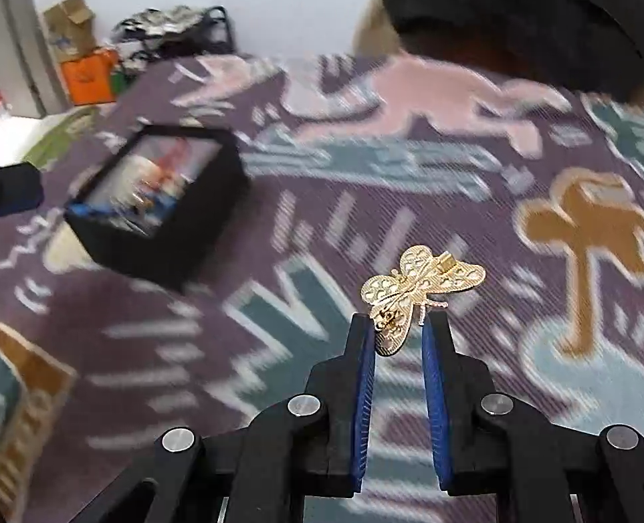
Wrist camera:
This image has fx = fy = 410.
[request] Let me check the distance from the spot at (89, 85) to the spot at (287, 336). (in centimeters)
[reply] A straight line from the spot at (89, 85) to the spot at (287, 336) would be 265.1 centimeters long.
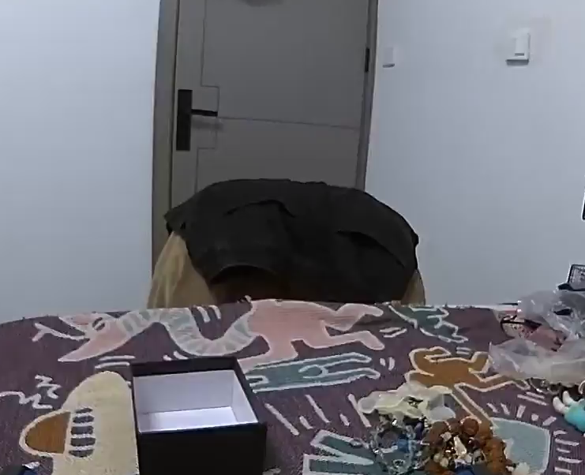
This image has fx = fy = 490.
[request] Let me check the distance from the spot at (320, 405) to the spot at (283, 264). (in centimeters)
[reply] A straight line from the spot at (320, 405) to the spot at (283, 264) would be 42.1 centimeters long.
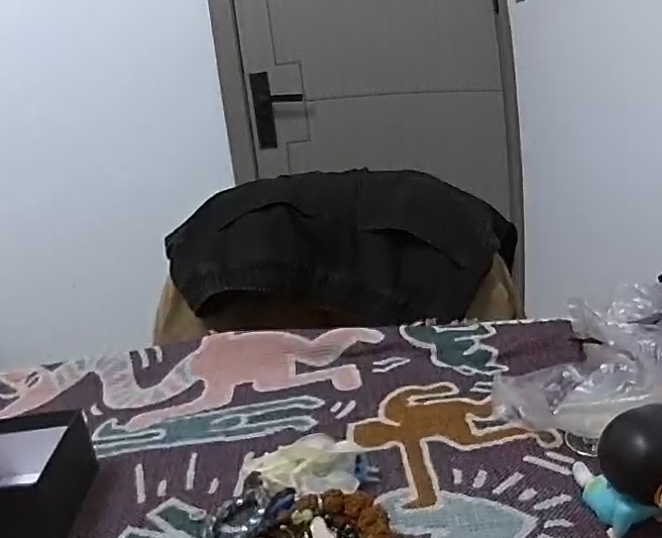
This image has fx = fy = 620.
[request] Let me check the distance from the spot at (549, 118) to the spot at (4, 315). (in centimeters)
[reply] A straight line from the spot at (549, 118) to the spot at (4, 315) would be 181.1 centimeters long.
